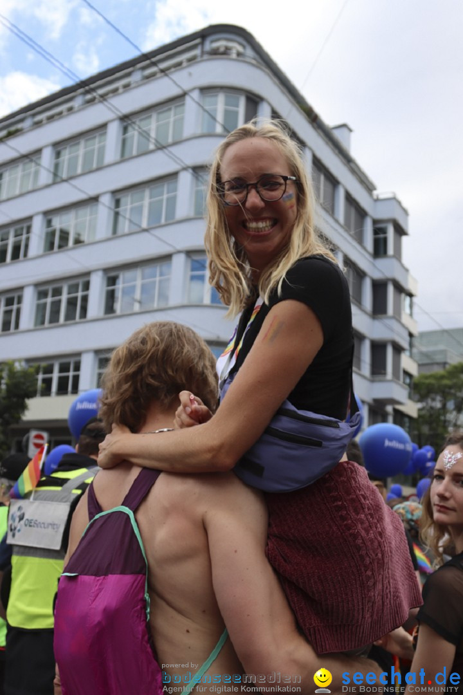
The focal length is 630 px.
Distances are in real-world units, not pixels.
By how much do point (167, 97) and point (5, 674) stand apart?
78.0ft

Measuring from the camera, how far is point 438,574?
234 cm

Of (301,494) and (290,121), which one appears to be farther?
(290,121)

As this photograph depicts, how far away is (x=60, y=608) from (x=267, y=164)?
135 cm

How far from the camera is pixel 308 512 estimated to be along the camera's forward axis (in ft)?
5.07

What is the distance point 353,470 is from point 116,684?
30.5 inches

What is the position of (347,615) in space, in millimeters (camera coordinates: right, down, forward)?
(276, 637, 1500)

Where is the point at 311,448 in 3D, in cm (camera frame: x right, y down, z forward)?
(19, 24, 152)

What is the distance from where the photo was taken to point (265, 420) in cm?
154

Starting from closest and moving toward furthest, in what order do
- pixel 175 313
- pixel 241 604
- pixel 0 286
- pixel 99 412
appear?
pixel 241 604
pixel 99 412
pixel 175 313
pixel 0 286

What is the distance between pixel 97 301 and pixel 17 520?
21773 millimetres

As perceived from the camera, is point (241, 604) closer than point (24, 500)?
Yes

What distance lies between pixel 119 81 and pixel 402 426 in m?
22.9

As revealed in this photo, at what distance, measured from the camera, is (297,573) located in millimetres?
1515

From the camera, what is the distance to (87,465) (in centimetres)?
374

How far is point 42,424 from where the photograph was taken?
25688mm

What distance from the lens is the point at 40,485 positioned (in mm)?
3375

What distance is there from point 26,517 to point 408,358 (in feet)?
120

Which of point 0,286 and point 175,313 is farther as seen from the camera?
point 0,286

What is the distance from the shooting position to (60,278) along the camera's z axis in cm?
2608

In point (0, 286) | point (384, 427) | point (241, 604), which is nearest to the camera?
point (241, 604)

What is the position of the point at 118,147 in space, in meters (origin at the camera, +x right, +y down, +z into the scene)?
(-4.56, -8.05, 25.34)

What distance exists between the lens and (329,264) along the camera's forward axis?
1674mm
